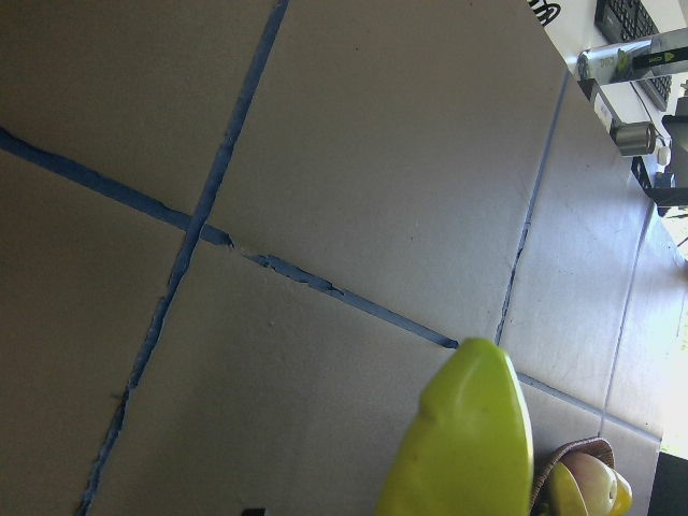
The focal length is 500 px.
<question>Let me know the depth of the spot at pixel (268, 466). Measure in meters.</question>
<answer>I'd say 0.369 m.</answer>
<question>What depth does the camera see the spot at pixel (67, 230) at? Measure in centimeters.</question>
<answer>The camera is 26.7 cm from the spot at pixel (67, 230).</answer>
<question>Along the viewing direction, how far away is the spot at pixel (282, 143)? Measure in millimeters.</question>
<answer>Roughly 357 mm.</answer>
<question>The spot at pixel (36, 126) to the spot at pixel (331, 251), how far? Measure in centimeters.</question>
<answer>It comes to 21.4 cm.</answer>
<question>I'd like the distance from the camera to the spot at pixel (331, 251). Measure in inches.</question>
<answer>Estimated at 15.6 in.</answer>
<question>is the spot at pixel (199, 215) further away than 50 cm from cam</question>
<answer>nope</answer>
